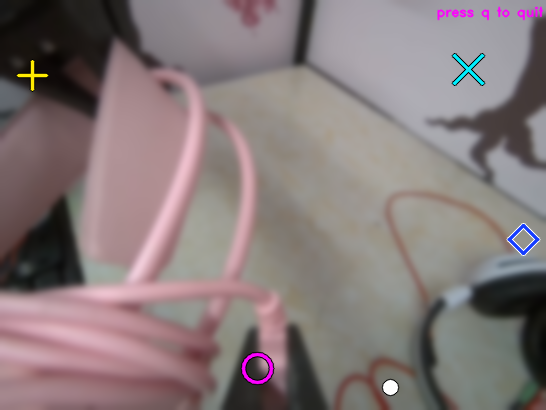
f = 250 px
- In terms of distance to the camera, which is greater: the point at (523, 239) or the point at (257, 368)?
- the point at (523, 239)
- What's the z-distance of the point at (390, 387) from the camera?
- around 29.0 centimetres
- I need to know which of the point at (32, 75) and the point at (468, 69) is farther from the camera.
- the point at (468, 69)
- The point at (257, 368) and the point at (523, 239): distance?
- around 57.6 centimetres
